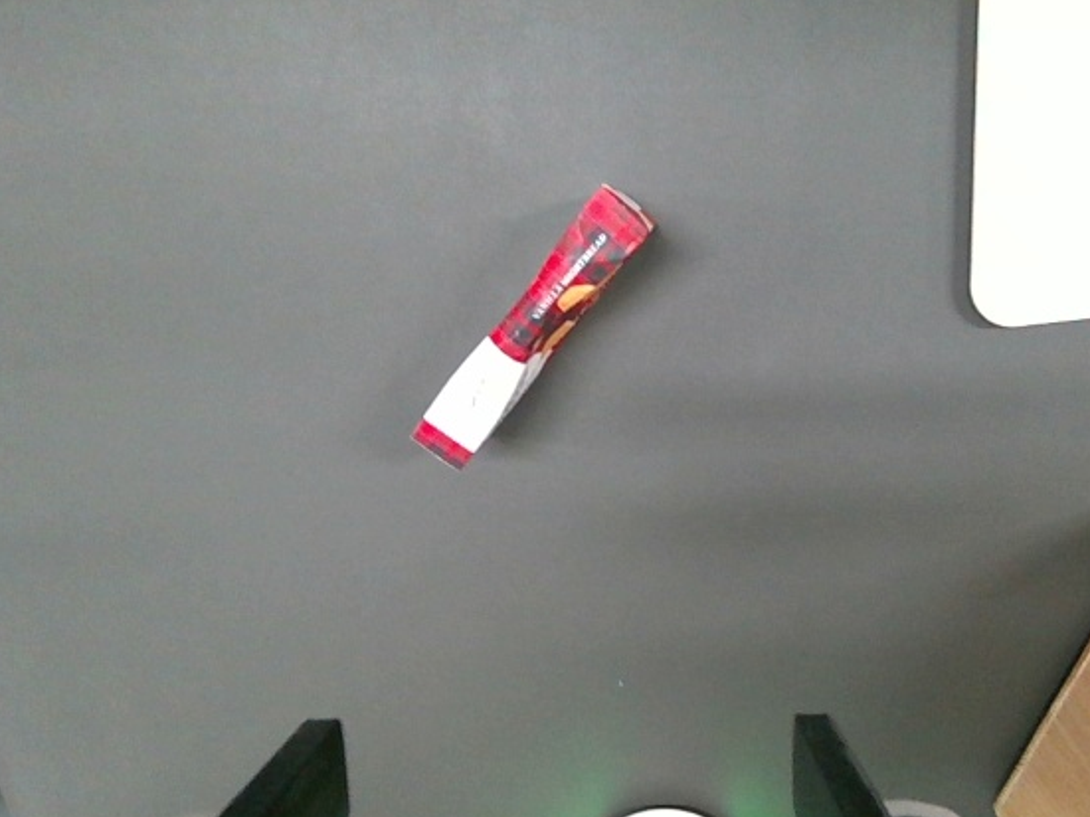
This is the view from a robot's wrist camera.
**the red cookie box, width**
41 mm

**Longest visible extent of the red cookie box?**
234 mm

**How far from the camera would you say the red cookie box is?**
526 mm

